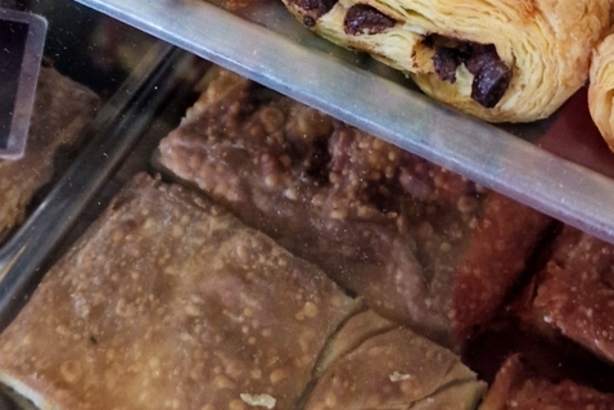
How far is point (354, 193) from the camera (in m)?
0.47
